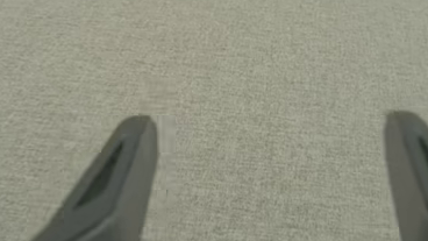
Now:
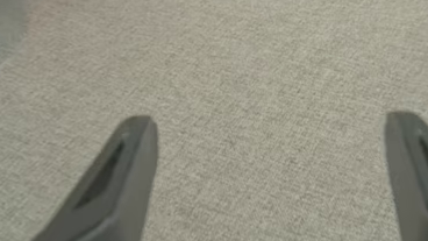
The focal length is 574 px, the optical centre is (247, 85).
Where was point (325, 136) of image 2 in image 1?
out of view
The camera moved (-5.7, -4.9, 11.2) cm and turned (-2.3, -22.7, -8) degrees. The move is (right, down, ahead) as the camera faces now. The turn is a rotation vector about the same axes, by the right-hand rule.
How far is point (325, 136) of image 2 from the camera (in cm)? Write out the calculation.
Same point in image 1: out of view, so can't triangulate
Depth ≈ 21.9 cm
